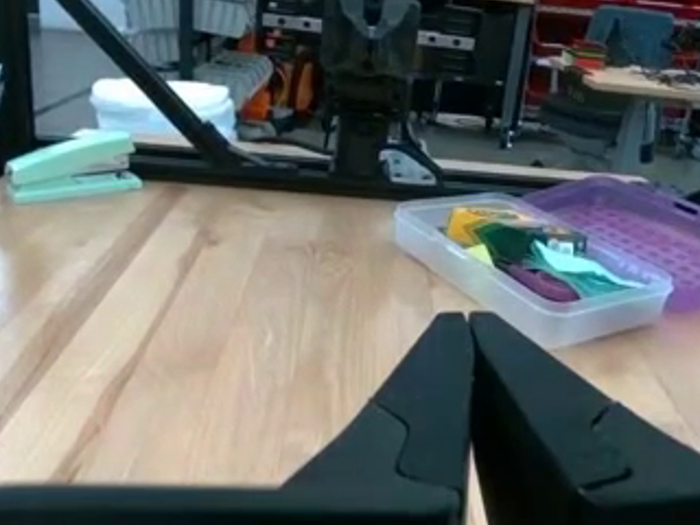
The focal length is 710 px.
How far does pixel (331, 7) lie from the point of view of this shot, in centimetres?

53.1cm

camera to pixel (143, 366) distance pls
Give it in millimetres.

434mm

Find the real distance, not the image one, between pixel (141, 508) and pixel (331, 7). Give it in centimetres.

53.6cm

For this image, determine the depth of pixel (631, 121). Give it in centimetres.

284.1cm

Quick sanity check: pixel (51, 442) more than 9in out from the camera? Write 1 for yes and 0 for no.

1

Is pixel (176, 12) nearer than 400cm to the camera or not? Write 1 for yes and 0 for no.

1

